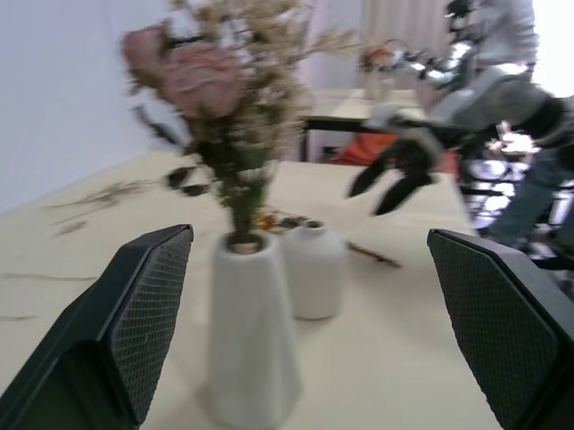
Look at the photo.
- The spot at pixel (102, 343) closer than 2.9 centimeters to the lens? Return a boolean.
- False
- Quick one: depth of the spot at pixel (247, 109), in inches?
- 7.6 inches.
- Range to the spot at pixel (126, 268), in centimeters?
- 7.1 centimeters.
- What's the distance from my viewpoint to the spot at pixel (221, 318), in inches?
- 9.1 inches.
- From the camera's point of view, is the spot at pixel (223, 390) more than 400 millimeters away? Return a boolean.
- False
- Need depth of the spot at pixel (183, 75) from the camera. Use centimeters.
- 18.0 centimeters.
